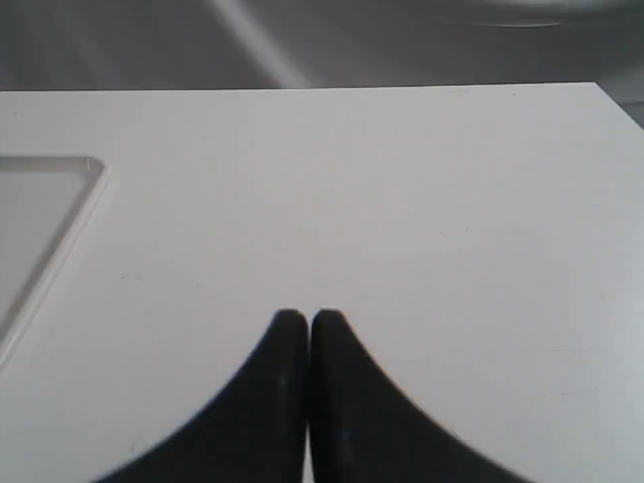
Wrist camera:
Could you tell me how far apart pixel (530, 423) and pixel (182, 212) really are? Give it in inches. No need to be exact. Around 11 in.
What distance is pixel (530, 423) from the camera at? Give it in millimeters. The camera is 325 mm from pixel (530, 423).
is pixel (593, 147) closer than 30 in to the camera yes
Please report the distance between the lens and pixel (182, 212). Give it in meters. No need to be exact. The camera is 0.47 m from pixel (182, 212).
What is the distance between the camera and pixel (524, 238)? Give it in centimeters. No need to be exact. Its depth is about 46 cm.
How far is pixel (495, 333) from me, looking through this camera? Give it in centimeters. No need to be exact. Depth: 38 cm.
